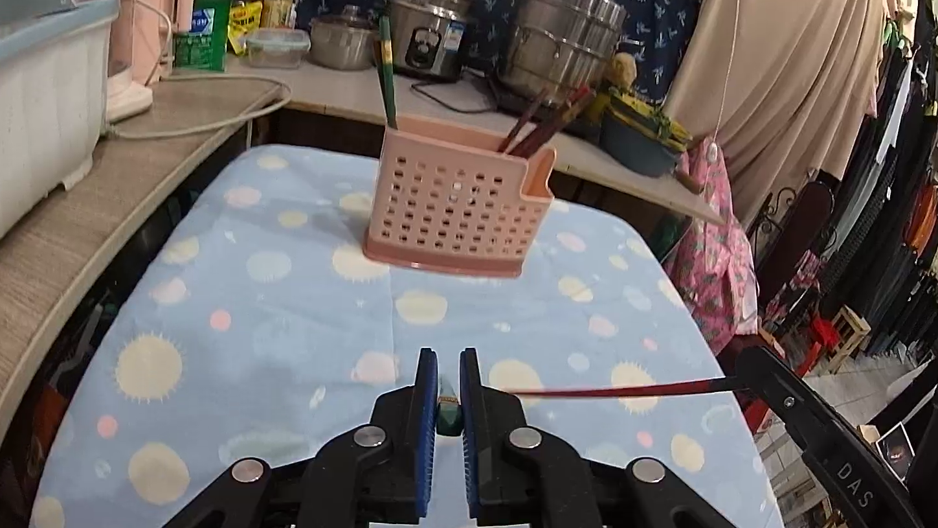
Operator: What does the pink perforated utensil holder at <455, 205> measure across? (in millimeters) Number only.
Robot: 183
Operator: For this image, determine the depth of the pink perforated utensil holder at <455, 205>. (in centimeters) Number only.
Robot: 39.5
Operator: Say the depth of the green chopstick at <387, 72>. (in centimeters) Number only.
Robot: 31.8
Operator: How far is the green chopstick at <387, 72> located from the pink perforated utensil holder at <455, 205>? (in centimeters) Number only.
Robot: 14.6
